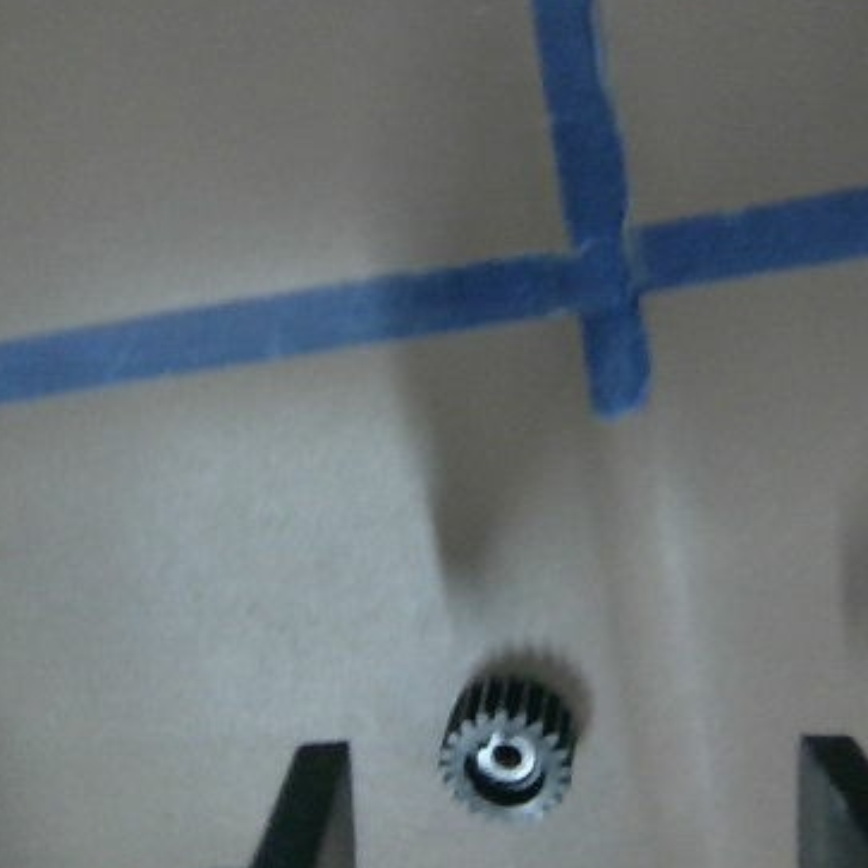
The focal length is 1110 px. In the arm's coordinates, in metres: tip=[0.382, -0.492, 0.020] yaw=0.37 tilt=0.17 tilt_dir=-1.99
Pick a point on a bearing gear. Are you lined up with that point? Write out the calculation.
Bearing gear: pixel (508, 737)
Going straight down, the gripper lands at: (582, 713)
Gap right in the image ≈ -0.013 m
Gap up in the image ≈ -0.003 m
Image right, in the arm's axes = (cos(yaw), sin(yaw)) = (cos(0.37), sin(0.37)) = (0.932, 0.362)
Image up, in the arm's axes = (-sin(yaw), cos(yaw)) = (-0.362, 0.932)
Move = gap right × image right + gap up × image up = -0.013 × (0.932, 0.362) + (-0.003) × (-0.362, 0.932) = (-0.011, -0.008) m
Target = tip + move = (0.382, -0.492) + (-0.011, -0.008) = (0.371, -0.500) m
Distance to move = √((-0.011)² + (-0.008)²) = 0.014 m
Lined up (within 0.02 m)? 0.014 < 0.02, so yes
